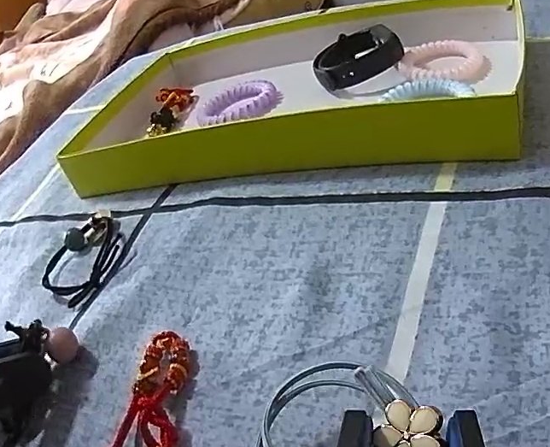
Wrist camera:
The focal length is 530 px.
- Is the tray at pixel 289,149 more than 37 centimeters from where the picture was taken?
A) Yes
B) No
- B)
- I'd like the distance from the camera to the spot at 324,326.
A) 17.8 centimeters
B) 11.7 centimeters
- A)
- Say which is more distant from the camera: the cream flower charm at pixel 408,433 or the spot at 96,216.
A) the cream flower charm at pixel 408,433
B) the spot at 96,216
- B)
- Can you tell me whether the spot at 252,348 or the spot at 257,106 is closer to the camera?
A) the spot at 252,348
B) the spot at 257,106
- A)
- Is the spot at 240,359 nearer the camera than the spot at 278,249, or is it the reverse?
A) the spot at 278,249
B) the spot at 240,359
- B)
